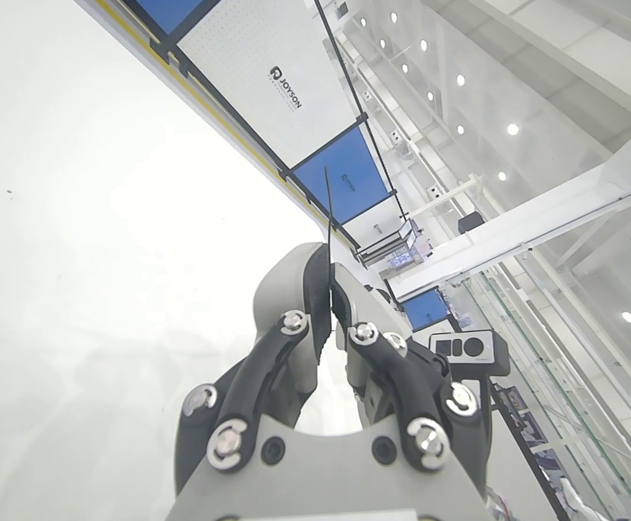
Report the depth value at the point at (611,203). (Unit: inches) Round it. I'd estimate 93 in.
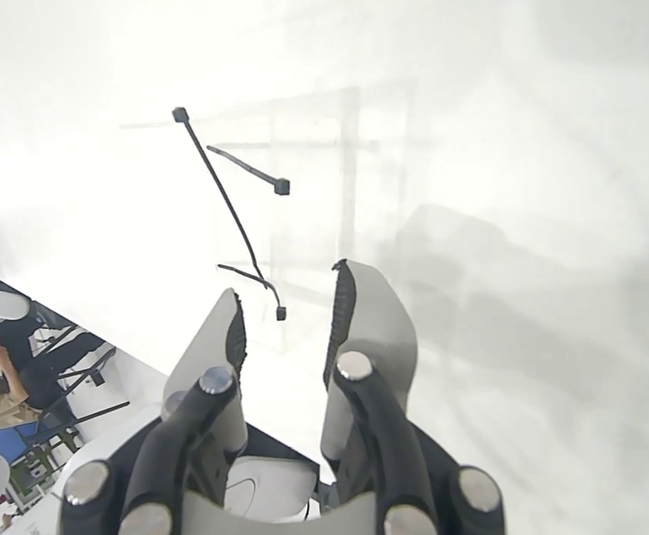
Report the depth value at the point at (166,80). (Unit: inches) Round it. I'd estimate 7 in.
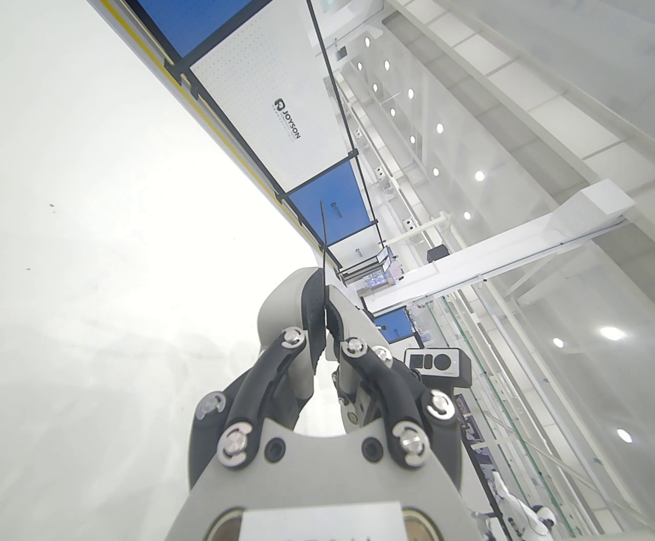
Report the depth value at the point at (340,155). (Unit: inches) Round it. I'd estimate 94 in.
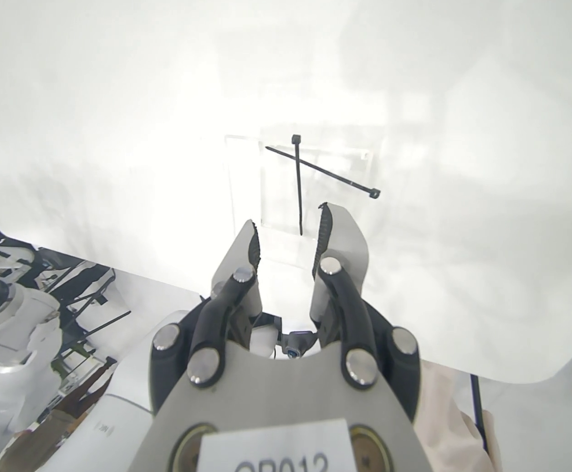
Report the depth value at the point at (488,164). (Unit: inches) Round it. I'd estimate 5 in.
